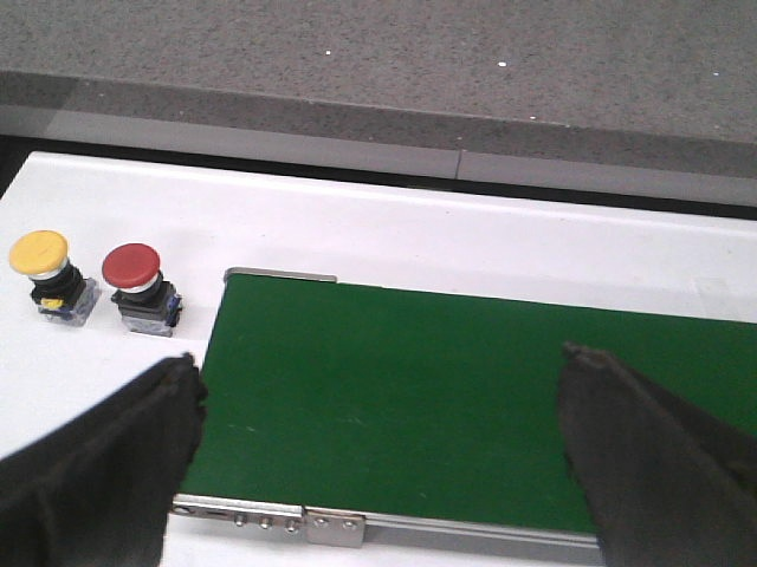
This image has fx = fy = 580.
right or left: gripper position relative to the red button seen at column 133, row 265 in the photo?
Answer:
Right.
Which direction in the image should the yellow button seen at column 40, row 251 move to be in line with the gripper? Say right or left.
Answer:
Right.
